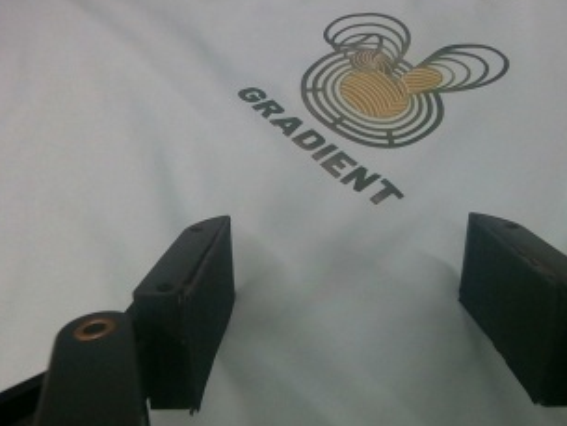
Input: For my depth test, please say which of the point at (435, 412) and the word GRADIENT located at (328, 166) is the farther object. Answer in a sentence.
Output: Between the point at (435, 412) and the word GRADIENT located at (328, 166), the one lying at greater depth is the word GRADIENT located at (328, 166).
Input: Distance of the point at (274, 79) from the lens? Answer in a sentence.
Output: The depth of the point at (274, 79) is 15.3 cm.
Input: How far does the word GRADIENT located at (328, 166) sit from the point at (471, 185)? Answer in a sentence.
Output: Measured point to point, the point at (471, 185) and the word GRADIENT located at (328, 166) are 4.4 cm apart.
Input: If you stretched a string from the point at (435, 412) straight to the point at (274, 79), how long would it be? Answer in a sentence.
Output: The Euclidean distance from the point at (435, 412) to the point at (274, 79) measures 12.2 cm.
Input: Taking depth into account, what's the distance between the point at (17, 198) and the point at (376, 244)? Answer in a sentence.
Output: Measured in 3D, the distance from the point at (17, 198) to the point at (376, 244) is 11.3 cm.
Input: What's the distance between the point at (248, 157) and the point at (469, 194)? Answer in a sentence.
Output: The estimated distance from the point at (469, 194) to the point at (248, 157) is 6.9 cm.
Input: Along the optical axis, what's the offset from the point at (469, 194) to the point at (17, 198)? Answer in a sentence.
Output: Depth-wise, the point at (17, 198) exceeds the point at (469, 194) by 2.6 cm.
